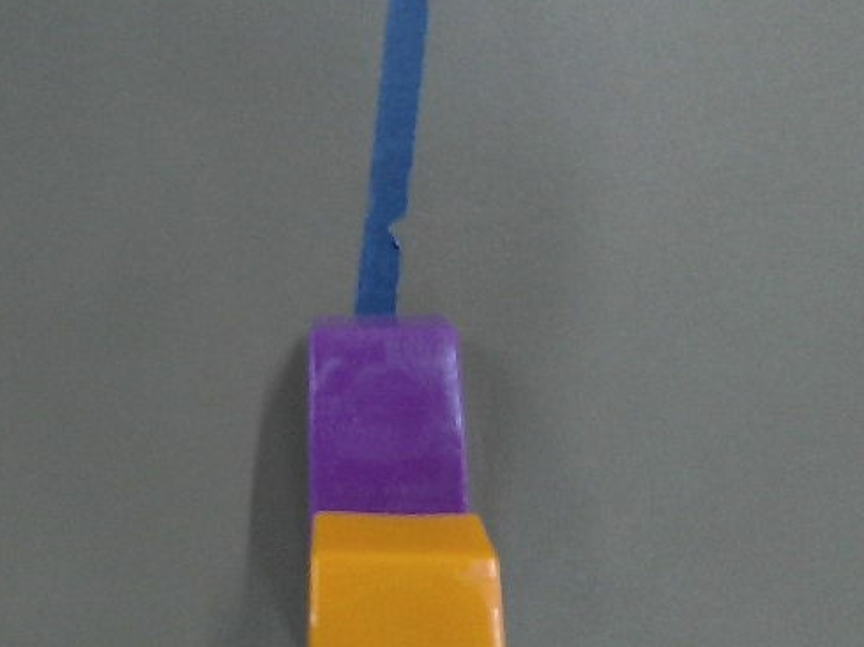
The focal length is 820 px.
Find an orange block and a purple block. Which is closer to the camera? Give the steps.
Orange block: pixel (401, 614), depth ~ 13.1 cm
Purple block: pixel (384, 419), depth ~ 16.9 cm
Compare the depths: 13.1 < 16.9
Answer: orange block
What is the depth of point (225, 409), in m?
0.197
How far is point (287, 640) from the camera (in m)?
0.197
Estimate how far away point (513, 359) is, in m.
0.197
